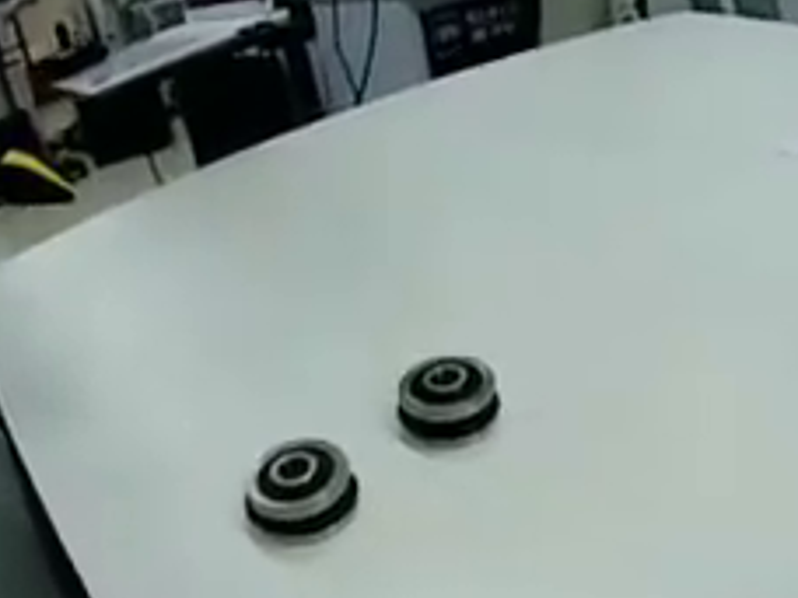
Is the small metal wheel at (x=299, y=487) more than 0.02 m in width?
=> Yes.
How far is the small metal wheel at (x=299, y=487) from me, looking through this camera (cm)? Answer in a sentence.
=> Measured from the camera, the small metal wheel at (x=299, y=487) is 27.8 cm away.
